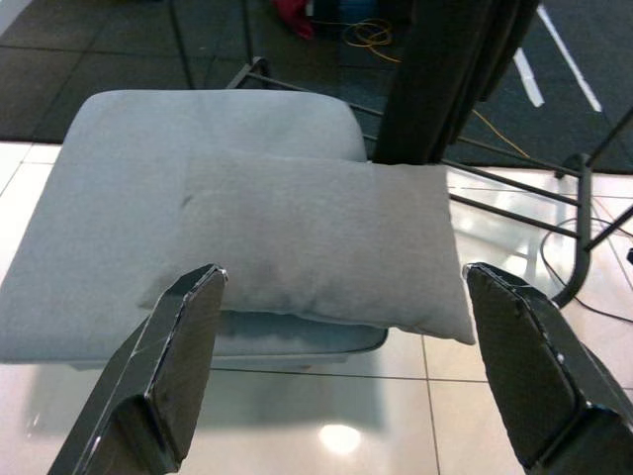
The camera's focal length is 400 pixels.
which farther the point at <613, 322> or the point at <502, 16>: The point at <613, 322>.
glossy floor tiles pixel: <336, 435>
